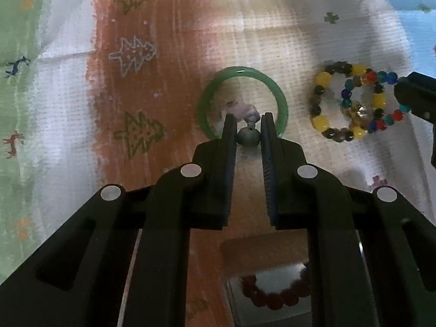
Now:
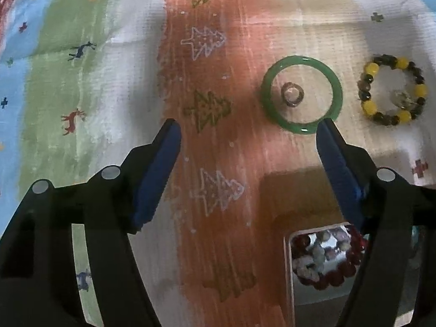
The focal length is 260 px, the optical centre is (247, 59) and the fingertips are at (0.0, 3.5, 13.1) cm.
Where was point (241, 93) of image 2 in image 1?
[175, 113]
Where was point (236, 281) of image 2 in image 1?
[186, 307]
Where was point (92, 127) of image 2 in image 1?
[30, 150]
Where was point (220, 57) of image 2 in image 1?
[152, 72]
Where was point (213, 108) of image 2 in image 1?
[144, 132]
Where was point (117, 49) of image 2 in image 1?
[48, 65]
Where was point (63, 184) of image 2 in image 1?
[12, 210]
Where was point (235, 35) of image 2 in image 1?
[167, 45]
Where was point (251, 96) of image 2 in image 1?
[186, 117]
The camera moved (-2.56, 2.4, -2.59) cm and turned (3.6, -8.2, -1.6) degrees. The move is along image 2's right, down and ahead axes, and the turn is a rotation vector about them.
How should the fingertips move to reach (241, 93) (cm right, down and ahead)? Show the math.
In image 1: (175, 113)
Lens distortion: small
With the camera's turn undone = (175, 113) rotated by (-3.6, 8.2, 1.6) degrees = (211, 127)
Disparity in y = 127 - 93 = 34 px
Pixels from centre = 127 - 59 = 68 px
Depth = (focal length * move down - pixels from centre * move ahead) / disparity = (260 * 2.4 - 68 * (-2.59)) / 34 = (624 - (-176.12)) / 34 = 800.12 / 34 = 23.5 cm
Right of the camera = (x - centre x) * depth / focal length = (241 - 247) * 23.5 / 260 = -0.5 cm
Down from the camera = (y - centre y) * depth / focal length = (93 - 59) * 23.5 / 260 = 3.1 cm
Offset = (right, down, depth) - fingertips = (-0.5, 3.1, 23.5) - (0.0, 3.5, 13.1) = (-0.5, -0.4, 10.4) cm
Between the fingers? no
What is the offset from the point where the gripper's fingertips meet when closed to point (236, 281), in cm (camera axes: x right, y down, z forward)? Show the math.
In image 1: (186, 307)
Lens distortion: too large to triangulate
Depth by eye ~ 14.9 cm
Right of the camera ~ -0.9 cm
Down from the camera ~ 17.5 cm
Offset = (right, down, depth) - fingertips = (-0.9, 17.5, 14.9) - (0.0, 3.5, 13.1) = (-0.9, 14.0, 1.8) cm
Between the fingers? no
